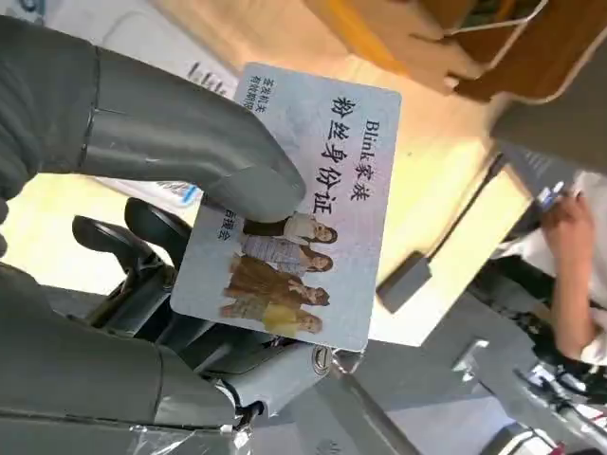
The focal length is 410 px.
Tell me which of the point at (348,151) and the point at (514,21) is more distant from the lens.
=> I'd go with the point at (514,21).
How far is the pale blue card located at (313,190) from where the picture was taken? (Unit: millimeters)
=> The depth is 125 millimetres.
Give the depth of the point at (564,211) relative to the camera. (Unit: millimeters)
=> About 582 millimetres from the camera.
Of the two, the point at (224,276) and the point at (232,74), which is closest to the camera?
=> The point at (224,276) is the nearer one.
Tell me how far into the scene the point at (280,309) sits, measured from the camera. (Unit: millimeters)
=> The point at (280,309) sits about 117 millimetres away.
